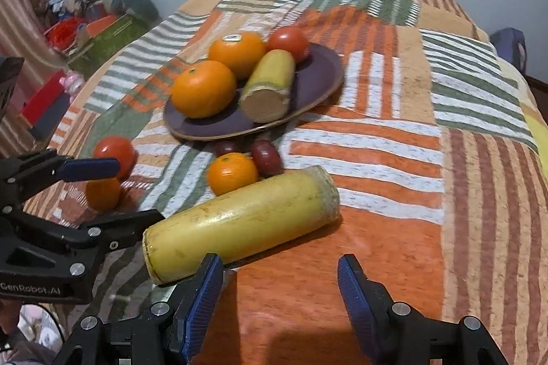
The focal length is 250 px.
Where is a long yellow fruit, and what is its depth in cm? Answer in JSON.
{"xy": [255, 218], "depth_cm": 12.3}
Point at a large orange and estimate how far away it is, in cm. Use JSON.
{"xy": [204, 88], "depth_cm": 20.1}
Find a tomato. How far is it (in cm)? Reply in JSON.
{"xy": [289, 39], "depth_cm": 22.7}
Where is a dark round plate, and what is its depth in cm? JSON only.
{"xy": [318, 75], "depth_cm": 22.6}
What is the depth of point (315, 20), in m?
0.312
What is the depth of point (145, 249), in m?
0.115
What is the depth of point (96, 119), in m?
0.273
